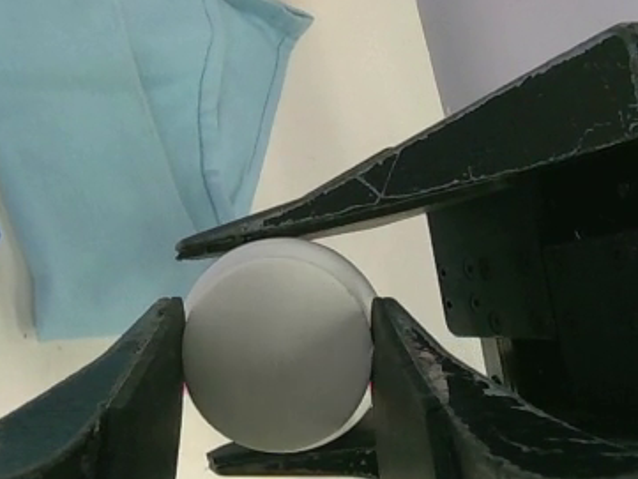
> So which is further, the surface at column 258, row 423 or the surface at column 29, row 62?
surface at column 29, row 62
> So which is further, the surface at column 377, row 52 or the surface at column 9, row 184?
surface at column 377, row 52
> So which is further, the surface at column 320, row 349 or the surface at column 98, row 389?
surface at column 320, row 349
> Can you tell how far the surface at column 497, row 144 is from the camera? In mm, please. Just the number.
145
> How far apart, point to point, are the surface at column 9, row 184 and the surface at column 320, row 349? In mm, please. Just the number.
291
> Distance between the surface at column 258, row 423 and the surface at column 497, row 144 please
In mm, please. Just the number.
75
